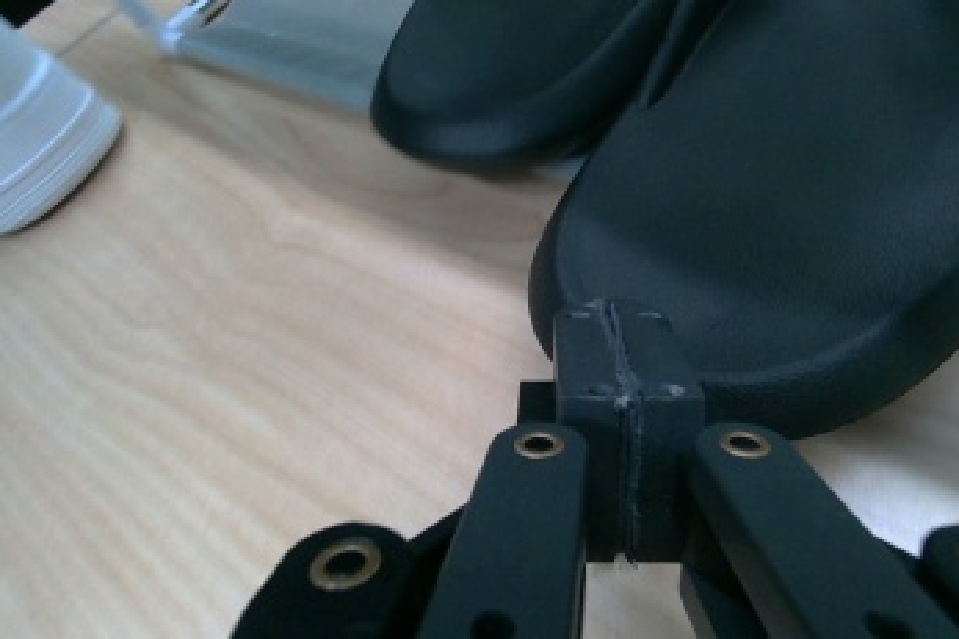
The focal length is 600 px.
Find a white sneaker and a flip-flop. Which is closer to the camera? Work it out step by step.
White sneaker: at (42, 117), depth ~ 24.2 cm
Flip-flop: at (515, 62), depth ~ 17.1 cm
Comparison: 17.1 < 24.2
Answer: flip-flop
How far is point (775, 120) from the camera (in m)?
0.119
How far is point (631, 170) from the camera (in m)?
0.135
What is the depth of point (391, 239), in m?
0.199
